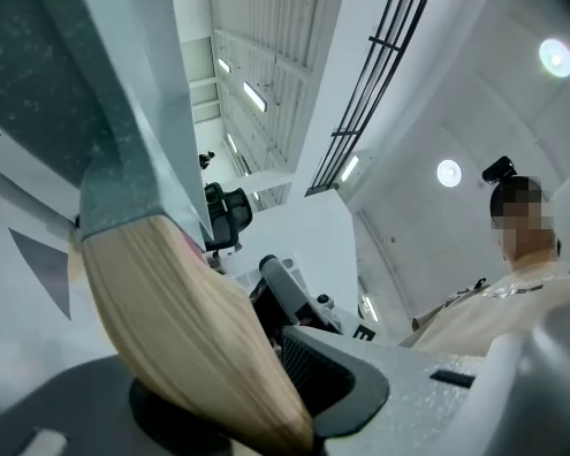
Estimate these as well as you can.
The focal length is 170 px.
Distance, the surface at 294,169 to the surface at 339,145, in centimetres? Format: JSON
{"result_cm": 88.3}
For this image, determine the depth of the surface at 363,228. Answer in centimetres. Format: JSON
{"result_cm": 454.8}
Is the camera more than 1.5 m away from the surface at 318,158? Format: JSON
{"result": true}
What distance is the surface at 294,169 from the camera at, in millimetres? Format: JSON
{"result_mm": 2792}
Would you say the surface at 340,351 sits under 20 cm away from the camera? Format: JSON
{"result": true}
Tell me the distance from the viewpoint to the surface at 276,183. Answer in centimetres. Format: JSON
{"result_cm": 287.7}
